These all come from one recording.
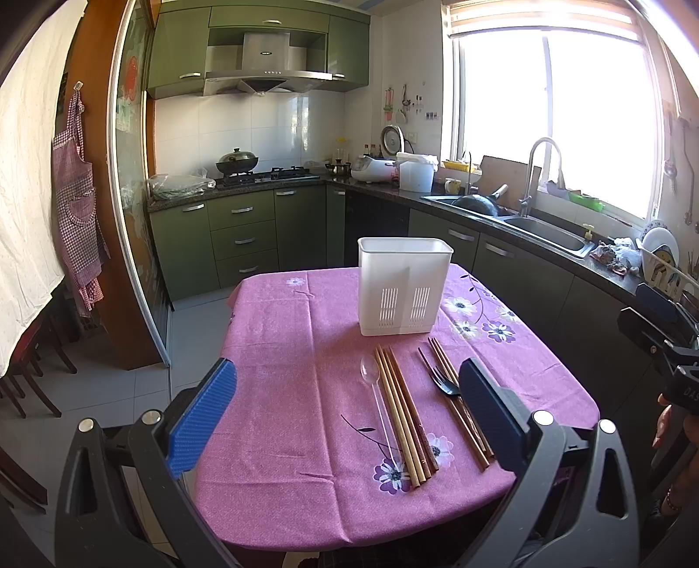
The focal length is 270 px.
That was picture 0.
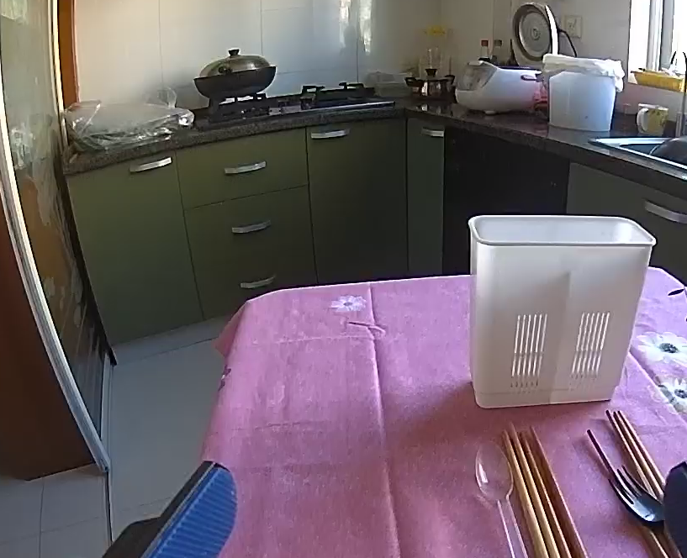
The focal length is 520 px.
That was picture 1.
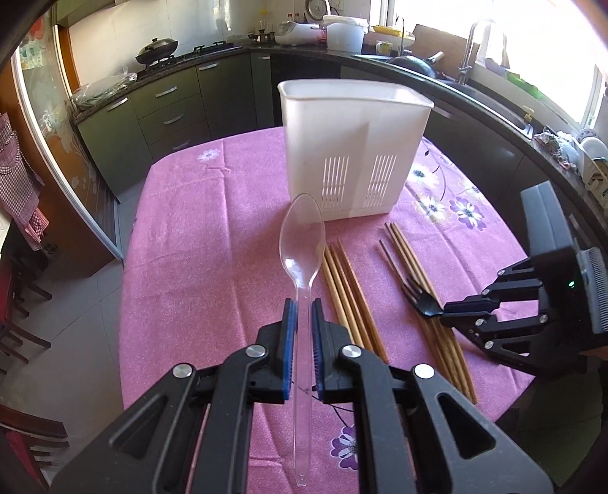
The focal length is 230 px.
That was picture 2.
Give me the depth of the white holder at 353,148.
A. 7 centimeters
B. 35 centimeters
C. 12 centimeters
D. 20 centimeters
D. 20 centimeters
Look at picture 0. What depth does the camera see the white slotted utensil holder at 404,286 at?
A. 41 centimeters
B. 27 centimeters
A. 41 centimeters
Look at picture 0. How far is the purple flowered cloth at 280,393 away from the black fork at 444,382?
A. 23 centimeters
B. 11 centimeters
A. 23 centimeters
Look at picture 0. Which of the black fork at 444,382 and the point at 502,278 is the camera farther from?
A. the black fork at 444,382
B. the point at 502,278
B. the point at 502,278
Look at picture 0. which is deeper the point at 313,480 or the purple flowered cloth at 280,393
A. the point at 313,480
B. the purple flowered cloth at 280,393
B. the purple flowered cloth at 280,393
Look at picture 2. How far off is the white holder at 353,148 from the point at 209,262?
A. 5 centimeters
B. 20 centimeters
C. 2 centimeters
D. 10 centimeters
B. 20 centimeters
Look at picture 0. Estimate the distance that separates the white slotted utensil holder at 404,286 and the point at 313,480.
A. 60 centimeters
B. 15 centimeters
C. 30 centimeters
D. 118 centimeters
C. 30 centimeters
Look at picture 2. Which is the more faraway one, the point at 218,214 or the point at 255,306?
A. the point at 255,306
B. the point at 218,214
B. the point at 218,214
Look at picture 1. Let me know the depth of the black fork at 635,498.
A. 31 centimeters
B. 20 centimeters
A. 31 centimeters
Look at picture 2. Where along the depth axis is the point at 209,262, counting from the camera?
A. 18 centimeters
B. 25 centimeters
B. 25 centimeters
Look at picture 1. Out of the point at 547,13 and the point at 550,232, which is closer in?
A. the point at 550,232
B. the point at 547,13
A. the point at 550,232
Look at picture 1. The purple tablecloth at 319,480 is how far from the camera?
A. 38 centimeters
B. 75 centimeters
A. 38 centimeters
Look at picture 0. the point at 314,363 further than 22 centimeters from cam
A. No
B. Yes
B. Yes
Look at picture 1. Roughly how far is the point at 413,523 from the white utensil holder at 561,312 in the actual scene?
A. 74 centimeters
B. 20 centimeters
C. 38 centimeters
B. 20 centimeters
